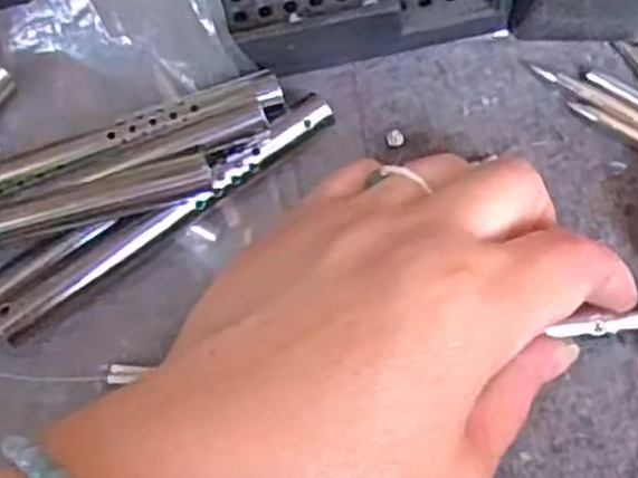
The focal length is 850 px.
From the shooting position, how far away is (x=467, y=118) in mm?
260

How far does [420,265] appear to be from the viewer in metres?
0.185

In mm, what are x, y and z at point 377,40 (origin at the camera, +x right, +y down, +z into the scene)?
(17, -59, 253)

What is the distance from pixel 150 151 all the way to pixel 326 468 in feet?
0.366

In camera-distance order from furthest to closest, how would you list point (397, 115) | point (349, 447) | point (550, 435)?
point (397, 115)
point (550, 435)
point (349, 447)

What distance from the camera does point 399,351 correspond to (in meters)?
0.175

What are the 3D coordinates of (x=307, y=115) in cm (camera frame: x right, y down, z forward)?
(-0.3, -3.5, 24.4)

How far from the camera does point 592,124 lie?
26.0cm

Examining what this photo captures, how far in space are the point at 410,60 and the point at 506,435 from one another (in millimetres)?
123

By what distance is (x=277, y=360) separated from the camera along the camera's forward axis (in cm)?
18.1

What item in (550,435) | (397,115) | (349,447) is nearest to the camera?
(349,447)

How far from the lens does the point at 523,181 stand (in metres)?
0.214

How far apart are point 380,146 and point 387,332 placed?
3.58 inches

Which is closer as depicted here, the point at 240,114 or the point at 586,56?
the point at 240,114

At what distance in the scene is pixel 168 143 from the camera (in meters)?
0.241

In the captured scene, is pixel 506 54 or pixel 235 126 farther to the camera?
pixel 506 54

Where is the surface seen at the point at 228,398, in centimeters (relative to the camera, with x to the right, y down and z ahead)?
(-1.9, 3.3, 17.8)

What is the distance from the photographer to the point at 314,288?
191 mm

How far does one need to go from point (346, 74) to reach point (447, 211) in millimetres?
83

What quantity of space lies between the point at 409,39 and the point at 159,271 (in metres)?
0.100

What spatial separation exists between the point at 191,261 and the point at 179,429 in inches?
2.95

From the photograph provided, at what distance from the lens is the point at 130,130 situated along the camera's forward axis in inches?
9.46

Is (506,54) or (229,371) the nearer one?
(229,371)
